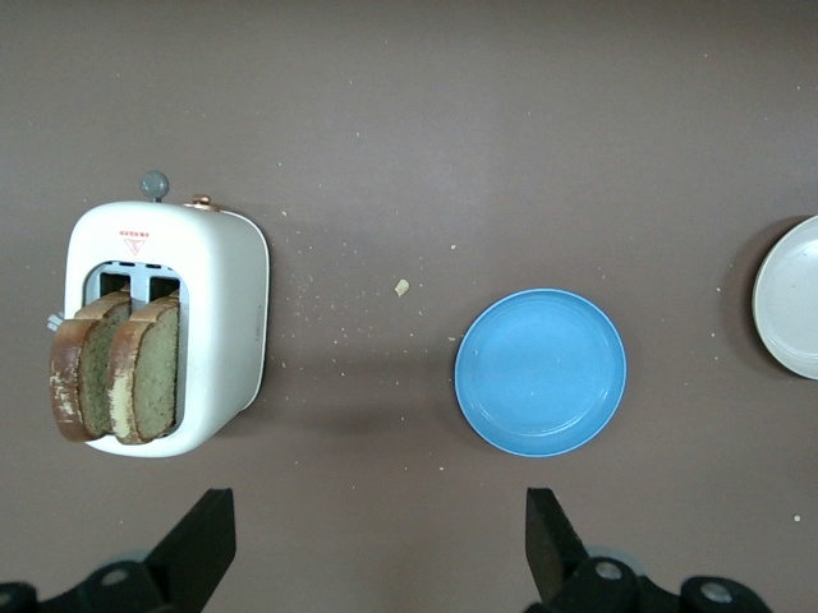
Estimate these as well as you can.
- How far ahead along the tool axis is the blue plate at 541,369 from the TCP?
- 41.8 centimetres
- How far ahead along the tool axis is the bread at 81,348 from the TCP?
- 19.0 centimetres
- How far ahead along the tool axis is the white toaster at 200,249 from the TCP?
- 25.1 centimetres
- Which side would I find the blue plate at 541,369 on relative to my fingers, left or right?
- right
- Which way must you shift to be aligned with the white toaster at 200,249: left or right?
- left
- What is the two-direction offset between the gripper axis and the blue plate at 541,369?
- right: 16.0 centimetres, down: 4.2 centimetres
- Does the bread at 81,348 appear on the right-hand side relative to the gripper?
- no
